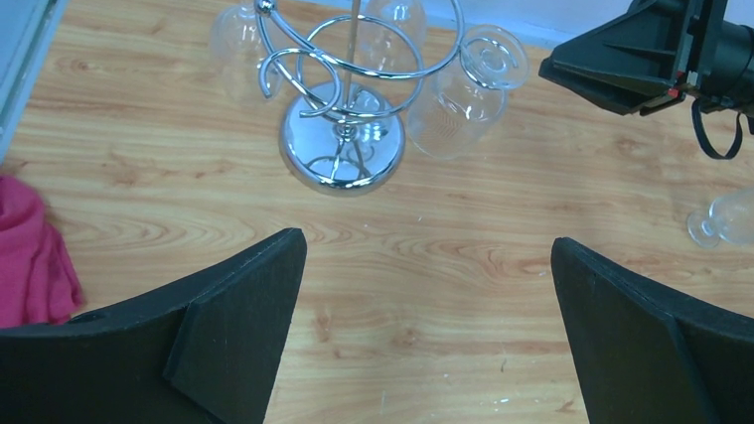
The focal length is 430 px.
> Sideways, where's the red cloth near (39, 282) compared to the fingertips? Give it in mm.
338 mm to the left
> How far in the gripper's pointing direction does the red cloth near (39, 282) lie beyond the fingertips? Give it in mm.
About 86 mm
